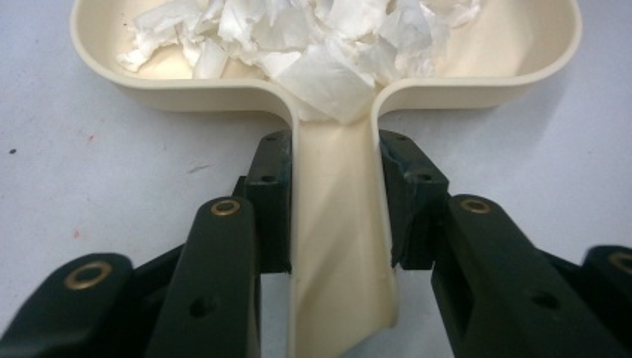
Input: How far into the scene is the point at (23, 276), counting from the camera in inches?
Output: 4.5 in
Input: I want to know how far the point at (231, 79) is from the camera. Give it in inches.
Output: 3.5 in
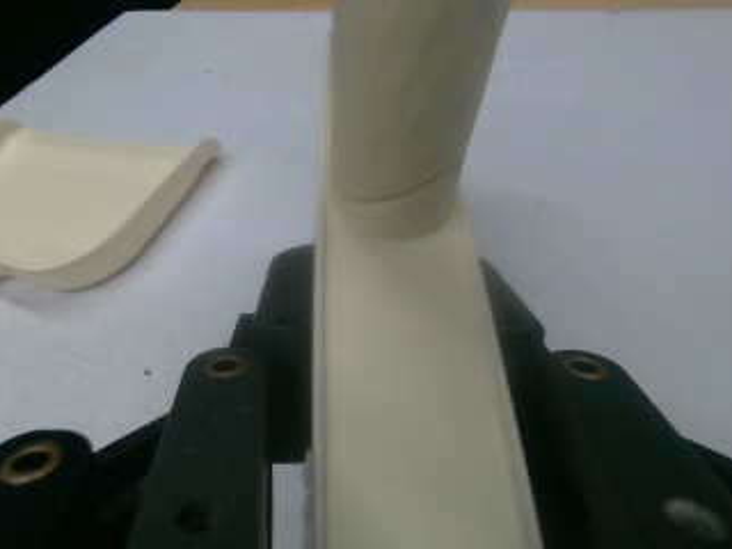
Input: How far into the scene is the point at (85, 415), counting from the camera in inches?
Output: 6.7 in
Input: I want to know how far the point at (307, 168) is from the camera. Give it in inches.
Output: 9.3 in
